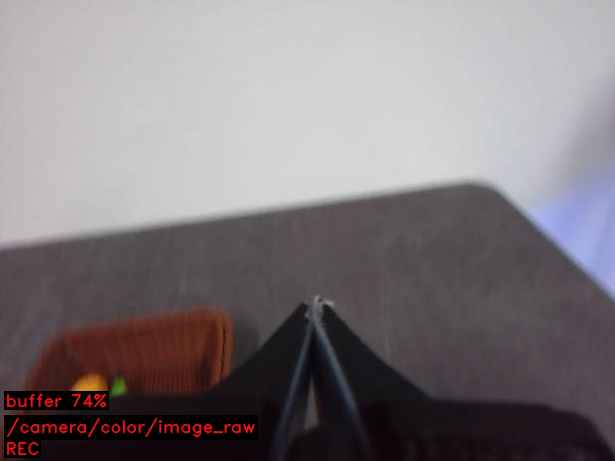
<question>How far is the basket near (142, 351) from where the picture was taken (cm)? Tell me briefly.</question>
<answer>Roughly 49.5 centimetres.</answer>
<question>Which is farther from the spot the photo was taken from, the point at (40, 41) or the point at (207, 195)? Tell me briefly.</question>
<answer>The more distant is the point at (207, 195).</answer>
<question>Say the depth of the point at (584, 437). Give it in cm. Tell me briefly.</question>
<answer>I'd estimate 5.3 centimetres.</answer>
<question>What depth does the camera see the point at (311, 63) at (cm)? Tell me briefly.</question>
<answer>Maybe 68.6 centimetres.</answer>
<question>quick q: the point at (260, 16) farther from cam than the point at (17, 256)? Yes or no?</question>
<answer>No.</answer>
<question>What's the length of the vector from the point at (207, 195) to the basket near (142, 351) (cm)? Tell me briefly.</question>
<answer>They're about 34.3 centimetres apart.</answer>
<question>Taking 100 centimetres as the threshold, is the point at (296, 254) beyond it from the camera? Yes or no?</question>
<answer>No.</answer>
